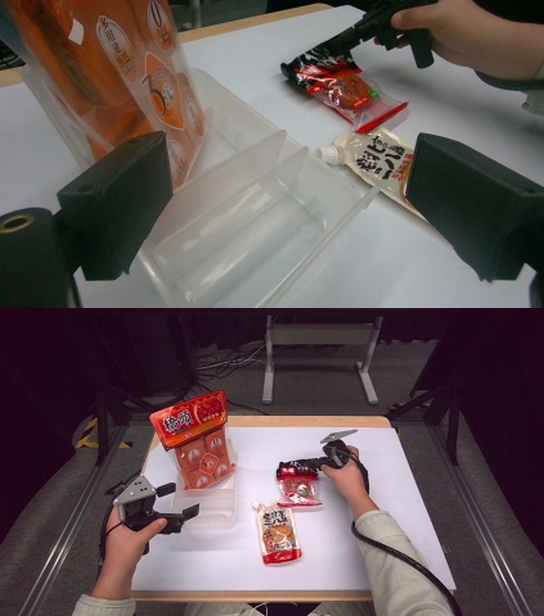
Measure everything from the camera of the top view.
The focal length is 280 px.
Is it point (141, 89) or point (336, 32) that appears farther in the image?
point (336, 32)

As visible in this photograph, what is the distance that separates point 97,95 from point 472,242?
16.1 cm

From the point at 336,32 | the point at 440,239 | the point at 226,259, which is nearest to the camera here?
the point at 226,259

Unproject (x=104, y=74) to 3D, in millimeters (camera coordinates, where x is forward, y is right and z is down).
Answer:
(138, -84, -40)

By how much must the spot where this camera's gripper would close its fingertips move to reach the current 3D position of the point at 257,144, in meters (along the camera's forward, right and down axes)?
(0.099, -0.016, -0.003)

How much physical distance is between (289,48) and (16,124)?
0.373 meters

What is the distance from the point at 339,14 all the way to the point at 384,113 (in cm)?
37.2

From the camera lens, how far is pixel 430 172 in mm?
86

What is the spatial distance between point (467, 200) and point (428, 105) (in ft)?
1.220

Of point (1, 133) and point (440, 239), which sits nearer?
point (440, 239)

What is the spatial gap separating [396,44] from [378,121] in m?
0.122

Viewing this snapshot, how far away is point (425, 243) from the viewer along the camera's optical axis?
0.240 metres

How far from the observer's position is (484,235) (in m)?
0.070

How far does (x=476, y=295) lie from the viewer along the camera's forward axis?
21.4 centimetres

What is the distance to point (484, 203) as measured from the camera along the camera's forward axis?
2.74 inches

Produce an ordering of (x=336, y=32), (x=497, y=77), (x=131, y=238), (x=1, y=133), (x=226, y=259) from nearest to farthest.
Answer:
(x=131, y=238) → (x=226, y=259) → (x=1, y=133) → (x=497, y=77) → (x=336, y=32)

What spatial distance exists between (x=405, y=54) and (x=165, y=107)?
467 mm

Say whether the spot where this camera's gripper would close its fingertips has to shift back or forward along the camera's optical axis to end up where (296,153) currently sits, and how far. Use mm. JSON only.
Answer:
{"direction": "forward", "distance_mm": 99}

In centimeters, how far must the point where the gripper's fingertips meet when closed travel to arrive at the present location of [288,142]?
12.4

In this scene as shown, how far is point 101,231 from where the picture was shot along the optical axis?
0.063m

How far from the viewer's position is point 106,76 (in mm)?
139

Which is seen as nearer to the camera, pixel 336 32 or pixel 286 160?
pixel 286 160

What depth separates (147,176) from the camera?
80 millimetres

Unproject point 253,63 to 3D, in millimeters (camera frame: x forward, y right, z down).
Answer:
(415, -28, -135)

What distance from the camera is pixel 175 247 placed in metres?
0.169

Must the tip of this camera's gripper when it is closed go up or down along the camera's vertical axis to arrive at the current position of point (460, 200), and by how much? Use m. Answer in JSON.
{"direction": "down", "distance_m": 0.018}

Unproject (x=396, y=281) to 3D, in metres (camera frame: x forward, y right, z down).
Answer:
(0.214, 0.097, 0.099)
